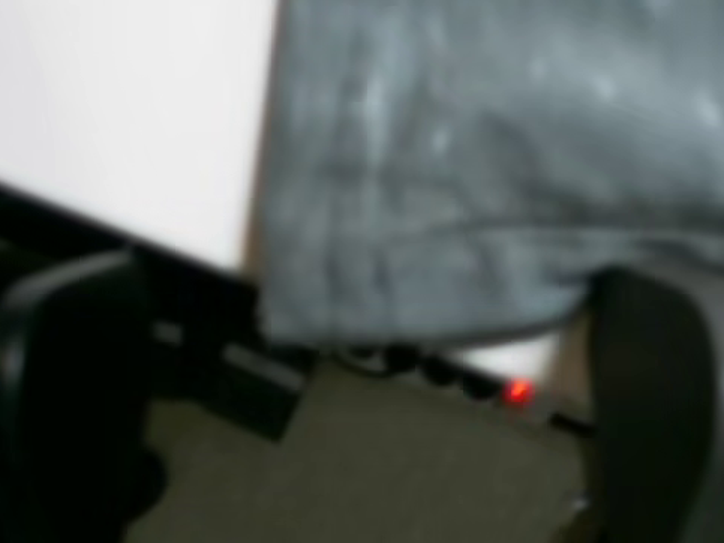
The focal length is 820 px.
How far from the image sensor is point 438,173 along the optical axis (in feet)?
0.375

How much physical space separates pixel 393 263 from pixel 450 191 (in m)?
0.013

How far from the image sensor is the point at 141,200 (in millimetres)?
122

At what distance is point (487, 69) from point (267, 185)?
34mm

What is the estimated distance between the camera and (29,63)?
0.401 ft

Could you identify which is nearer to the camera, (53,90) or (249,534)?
(53,90)

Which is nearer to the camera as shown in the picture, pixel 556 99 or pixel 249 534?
pixel 556 99

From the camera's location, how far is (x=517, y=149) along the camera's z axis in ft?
0.367

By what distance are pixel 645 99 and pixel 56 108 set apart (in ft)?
0.271

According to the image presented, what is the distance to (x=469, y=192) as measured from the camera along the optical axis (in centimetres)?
11.4

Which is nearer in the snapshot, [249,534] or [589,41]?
[589,41]

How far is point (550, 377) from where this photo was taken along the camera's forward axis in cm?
11.7

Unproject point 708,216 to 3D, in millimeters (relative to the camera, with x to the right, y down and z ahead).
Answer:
(47, -7, 110)

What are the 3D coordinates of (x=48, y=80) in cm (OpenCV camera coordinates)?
(-4.5, -2.7, 12.2)

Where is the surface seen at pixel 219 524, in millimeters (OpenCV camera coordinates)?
(-164, 292, 919)

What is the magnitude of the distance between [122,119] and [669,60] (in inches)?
3.01

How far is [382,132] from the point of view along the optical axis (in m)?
0.115

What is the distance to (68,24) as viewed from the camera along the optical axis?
12.1 centimetres

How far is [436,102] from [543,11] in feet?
0.060

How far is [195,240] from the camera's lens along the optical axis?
0.398 feet
